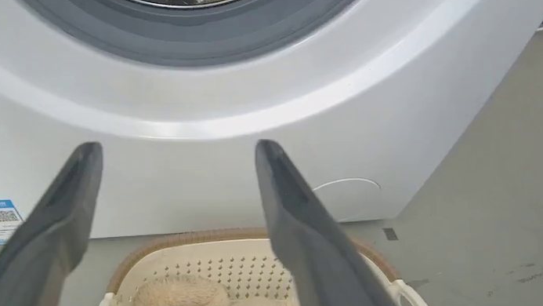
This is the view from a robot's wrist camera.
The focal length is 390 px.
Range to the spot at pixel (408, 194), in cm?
roughly 56.5 cm
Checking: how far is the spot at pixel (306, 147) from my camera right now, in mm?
roughly 436 mm
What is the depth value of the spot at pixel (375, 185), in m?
roughly 0.529 m
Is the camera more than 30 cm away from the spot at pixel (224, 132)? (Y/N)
Y
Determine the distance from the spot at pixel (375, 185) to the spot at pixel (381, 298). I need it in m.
roughly 0.475 m
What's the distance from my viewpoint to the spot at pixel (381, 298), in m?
roughly 0.068 m
